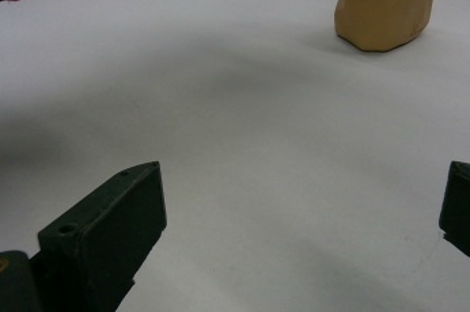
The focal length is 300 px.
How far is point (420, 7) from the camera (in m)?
0.240
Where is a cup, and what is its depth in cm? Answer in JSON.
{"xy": [383, 15], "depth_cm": 23.4}
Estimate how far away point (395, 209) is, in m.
0.159
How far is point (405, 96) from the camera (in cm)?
22.0
